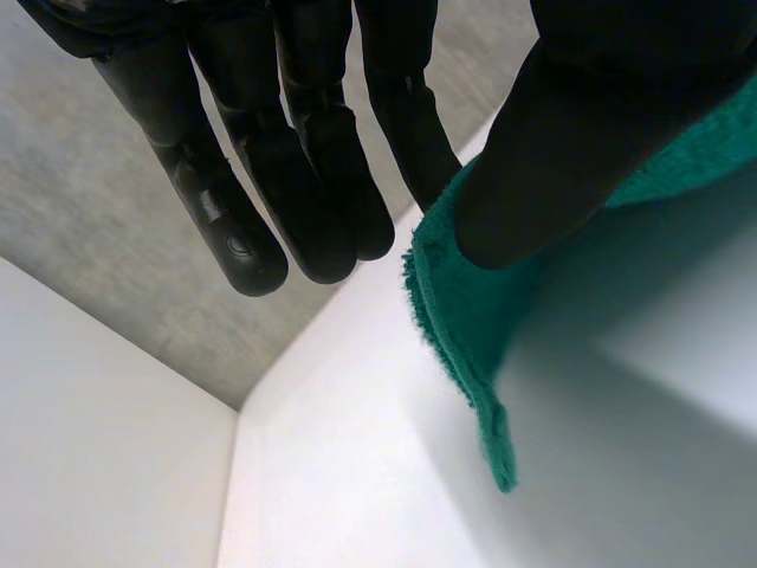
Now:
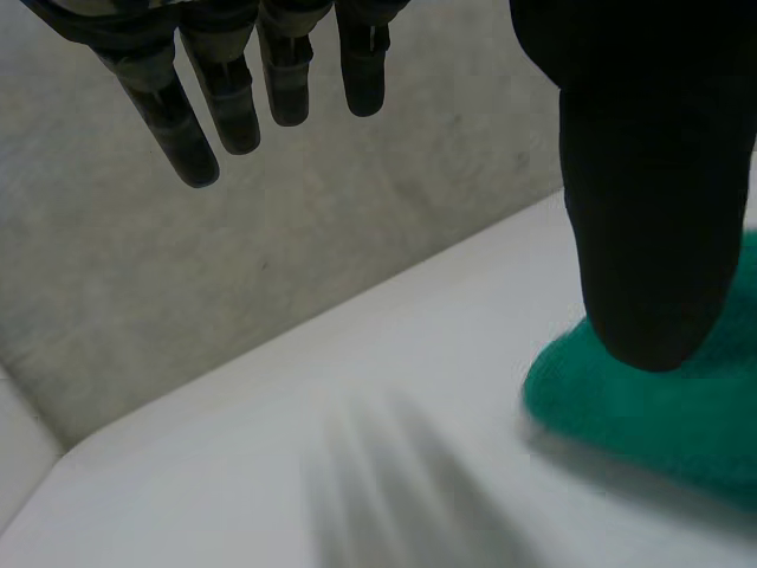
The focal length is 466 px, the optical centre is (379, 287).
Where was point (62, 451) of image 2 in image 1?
[236, 410]
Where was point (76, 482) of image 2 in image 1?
[267, 423]
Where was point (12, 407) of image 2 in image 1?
[180, 385]
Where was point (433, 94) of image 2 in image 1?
out of view
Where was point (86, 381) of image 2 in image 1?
[229, 344]
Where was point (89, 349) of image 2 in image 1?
[219, 314]
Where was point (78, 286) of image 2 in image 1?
[186, 260]
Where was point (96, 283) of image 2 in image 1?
[199, 251]
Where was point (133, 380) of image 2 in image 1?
[268, 329]
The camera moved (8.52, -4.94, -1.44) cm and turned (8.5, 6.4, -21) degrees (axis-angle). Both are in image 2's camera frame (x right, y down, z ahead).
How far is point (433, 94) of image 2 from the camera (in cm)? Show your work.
Same point in image 1: out of view, so can't triangulate
Estimated depth: about 66.5 cm
